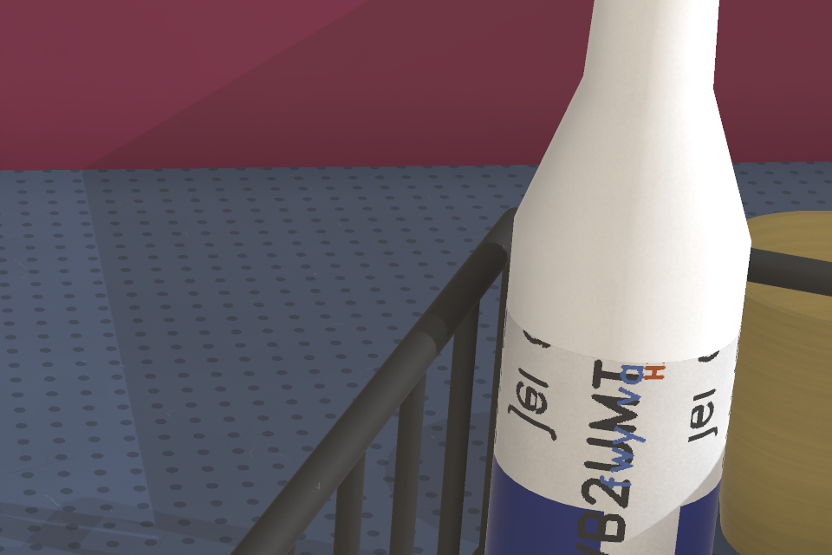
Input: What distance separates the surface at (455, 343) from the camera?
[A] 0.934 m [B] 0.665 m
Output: B
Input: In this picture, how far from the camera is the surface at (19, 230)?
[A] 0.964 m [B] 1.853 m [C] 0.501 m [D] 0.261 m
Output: A
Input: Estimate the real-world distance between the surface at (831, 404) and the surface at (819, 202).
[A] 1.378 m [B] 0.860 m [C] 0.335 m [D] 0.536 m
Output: C
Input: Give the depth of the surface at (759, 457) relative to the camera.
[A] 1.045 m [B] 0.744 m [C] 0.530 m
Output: B
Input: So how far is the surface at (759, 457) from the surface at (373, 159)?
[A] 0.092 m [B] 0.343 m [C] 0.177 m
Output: B
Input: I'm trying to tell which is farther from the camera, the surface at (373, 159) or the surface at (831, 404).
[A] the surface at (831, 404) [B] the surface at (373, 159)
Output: B
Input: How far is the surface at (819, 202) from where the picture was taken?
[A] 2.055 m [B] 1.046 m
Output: B
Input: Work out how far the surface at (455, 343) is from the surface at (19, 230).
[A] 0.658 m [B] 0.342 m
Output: B
